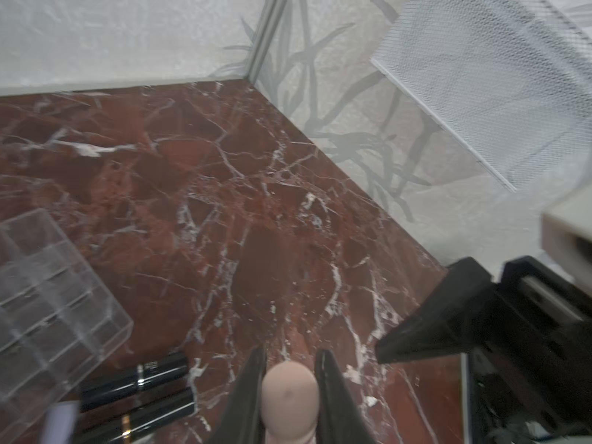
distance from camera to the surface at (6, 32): 0.285m
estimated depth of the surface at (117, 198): 0.288m
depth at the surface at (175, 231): 0.303m
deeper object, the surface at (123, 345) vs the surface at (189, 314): The surface at (189, 314)
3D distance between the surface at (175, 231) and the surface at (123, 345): 0.126m
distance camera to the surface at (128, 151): 0.333m
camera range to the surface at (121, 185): 0.300m
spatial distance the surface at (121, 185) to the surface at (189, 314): 0.173m
